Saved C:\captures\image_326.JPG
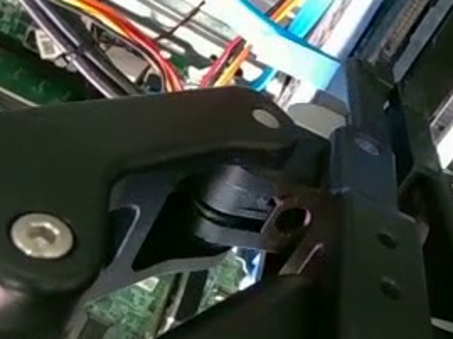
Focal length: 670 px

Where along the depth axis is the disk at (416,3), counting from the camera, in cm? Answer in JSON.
{"answer_cm": 15.3}
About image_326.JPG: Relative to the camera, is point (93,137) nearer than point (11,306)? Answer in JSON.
{"answer": false}
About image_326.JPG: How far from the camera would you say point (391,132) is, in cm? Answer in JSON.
{"answer_cm": 13.7}
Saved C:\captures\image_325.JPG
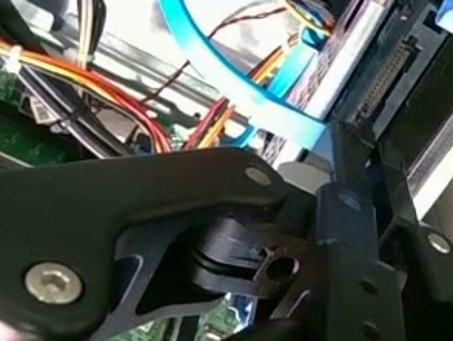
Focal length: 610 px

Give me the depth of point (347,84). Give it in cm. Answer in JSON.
{"answer_cm": 16.2}
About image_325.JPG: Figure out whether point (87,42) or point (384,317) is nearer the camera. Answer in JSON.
{"answer": "point (384,317)"}
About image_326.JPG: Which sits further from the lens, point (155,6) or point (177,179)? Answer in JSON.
{"answer": "point (155,6)"}
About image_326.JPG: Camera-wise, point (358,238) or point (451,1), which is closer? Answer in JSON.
{"answer": "point (358,238)"}
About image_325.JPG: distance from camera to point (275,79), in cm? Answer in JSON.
{"answer_cm": 24.2}
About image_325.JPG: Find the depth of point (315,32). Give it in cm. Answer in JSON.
{"answer_cm": 20.6}
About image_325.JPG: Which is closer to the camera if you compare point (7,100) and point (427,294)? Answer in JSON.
{"answer": "point (427,294)"}
